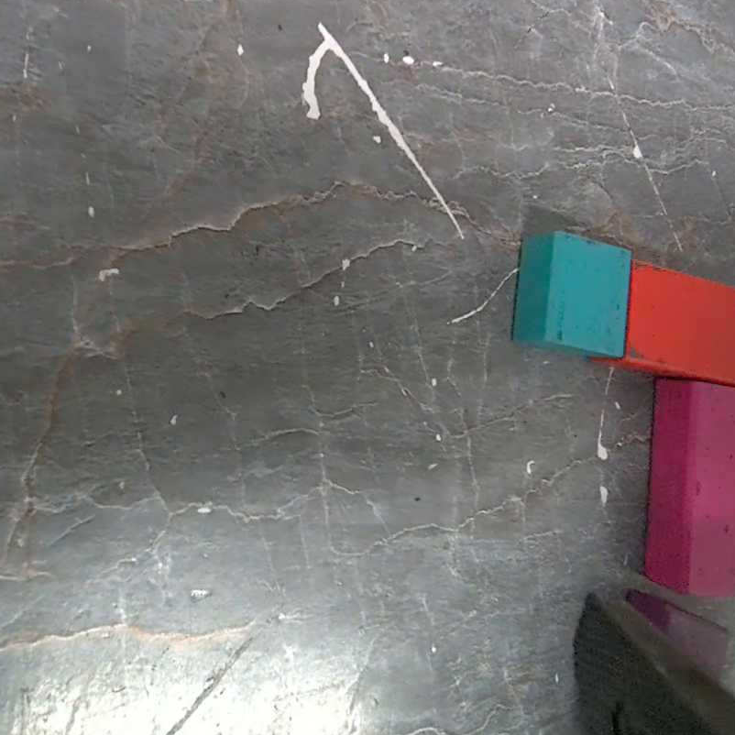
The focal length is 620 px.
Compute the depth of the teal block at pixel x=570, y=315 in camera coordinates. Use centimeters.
About 17.6 centimeters
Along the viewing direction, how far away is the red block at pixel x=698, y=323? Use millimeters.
About 191 millimeters
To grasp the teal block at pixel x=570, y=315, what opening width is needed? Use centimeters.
About 3.3 centimeters
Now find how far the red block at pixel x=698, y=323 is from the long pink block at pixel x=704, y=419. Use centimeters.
About 2.8 centimeters
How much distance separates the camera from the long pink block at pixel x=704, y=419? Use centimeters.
About 19.1 centimeters
